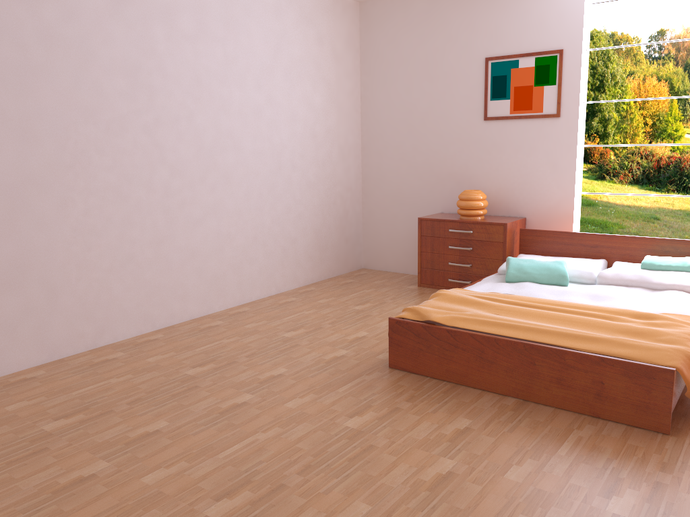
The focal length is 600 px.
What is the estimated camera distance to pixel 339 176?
225 inches

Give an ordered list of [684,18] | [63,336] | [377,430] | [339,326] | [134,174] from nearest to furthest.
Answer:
[377,430]
[63,336]
[134,174]
[339,326]
[684,18]

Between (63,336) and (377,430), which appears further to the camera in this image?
(63,336)

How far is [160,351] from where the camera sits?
376 centimetres

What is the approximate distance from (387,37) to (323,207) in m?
1.69

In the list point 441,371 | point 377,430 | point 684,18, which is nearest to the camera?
point 377,430

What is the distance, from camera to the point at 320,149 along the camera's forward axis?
545cm

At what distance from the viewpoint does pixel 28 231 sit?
11.3 ft

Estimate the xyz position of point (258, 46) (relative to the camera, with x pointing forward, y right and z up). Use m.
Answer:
(4.72, -0.68, 1.68)

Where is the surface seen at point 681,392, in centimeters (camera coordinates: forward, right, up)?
(276, 155, -62)

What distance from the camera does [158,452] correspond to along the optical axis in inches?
98.7

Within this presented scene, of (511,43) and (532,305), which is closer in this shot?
(532,305)

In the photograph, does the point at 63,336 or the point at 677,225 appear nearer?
the point at 63,336

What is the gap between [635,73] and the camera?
6209 mm

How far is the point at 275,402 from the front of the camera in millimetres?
2965

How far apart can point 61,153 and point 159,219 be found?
792 millimetres

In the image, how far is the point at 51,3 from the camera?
3410mm

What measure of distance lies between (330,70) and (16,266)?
3.22 meters

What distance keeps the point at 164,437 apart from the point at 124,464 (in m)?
0.24

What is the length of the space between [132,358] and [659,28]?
5.86 metres

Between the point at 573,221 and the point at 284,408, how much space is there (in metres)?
3.07

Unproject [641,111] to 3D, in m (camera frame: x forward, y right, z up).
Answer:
(6.24, 3.10, 1.54)

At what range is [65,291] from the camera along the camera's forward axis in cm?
364
